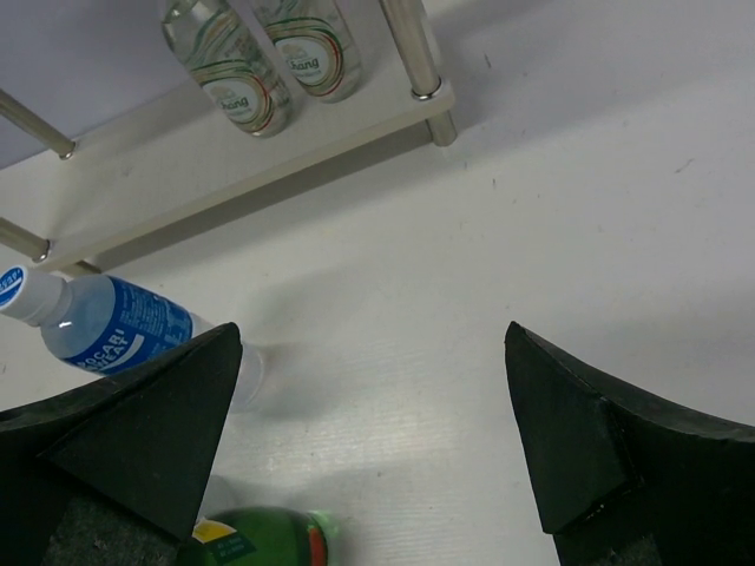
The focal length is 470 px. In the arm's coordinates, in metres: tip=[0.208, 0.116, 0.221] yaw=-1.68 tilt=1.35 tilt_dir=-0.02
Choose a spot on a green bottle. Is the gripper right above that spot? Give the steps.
Green bottle: pixel (255, 535)
Spot straight below the gripper: (491, 432)
Offset right in the picture ≈ -0.127 m
Offset up in the picture ≈ -0.065 m
Picture right, in the arm's axes = (cos(yaw), sin(yaw)) = (cos(-1.68), sin(-1.68)) = (-0.109, -0.994)
Picture up, in the arm's axes = (-sin(yaw), cos(yaw)) = (0.994, -0.109)
Move = offset right * picture right + offset up * picture up = -0.127 * (-0.109, -0.994) + (-0.065) * (0.994, -0.109) = (-0.051, 0.133) m
Goal = tip + move = (0.208, 0.116) + (-0.051, 0.133) = (0.157, 0.249) m
Distance to move = sqrt((-0.051)^2 + 0.133^2) = 0.142 m
Lined up (within 0.02 m)? 0.142 >= 0.02, so no
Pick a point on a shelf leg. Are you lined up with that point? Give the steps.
Shelf leg: pixel (426, 89)
Spot straight below the gripper: (491, 432)
Offset right in the picture ≈ -0.019 m
Offset up in the picture ≈ 0.276 m
Picture right, in the arm's axes = (cos(yaw), sin(yaw)) = (cos(-1.68), sin(-1.68)) = (-0.109, -0.994)
Picture up, in the arm's axes = (-sin(yaw), cos(yaw)) = (0.994, -0.109)
Move = offset right * picture right + offset up * picture up = -0.019 * (-0.109, -0.994) + 0.276 * (0.994, -0.109) = (0.276, -0.011) m
Goal = tip + move = (0.208, 0.116) + (0.276, -0.011) = (0.484, 0.105) m
Distance to move = sqrt(0.276^2 + (-0.011)^2) = 0.276 m
Lined up (within 0.02 m)? 0.276 >= 0.02, so no
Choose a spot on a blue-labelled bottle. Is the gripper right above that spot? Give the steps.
Blue-labelled bottle: pixel (103, 324)
Spot straight below the gripper: (491, 432)
Offset right in the picture ≈ -0.205 m
Offset up in the picture ≈ 0.050 m
Picture right, in the arm's axes = (cos(yaw), sin(yaw)) = (cos(-1.68), sin(-1.68)) = (-0.109, -0.994)
Picture up, in the arm's axes = (-sin(yaw), cos(yaw)) = (0.994, -0.109)
Move = offset right * picture right + offset up * picture up = -0.205 * (-0.109, -0.994) + 0.050 * (0.994, -0.109) = (0.072, 0.198) m
Goal = tip + move = (0.208, 0.116) + (0.072, 0.198) = (0.280, 0.314) m
Distance to move = sqrt(0.072^2 + 0.198^2) = 0.211 m
Lined up (within 0.02 m)? 0.211 >= 0.02, so no
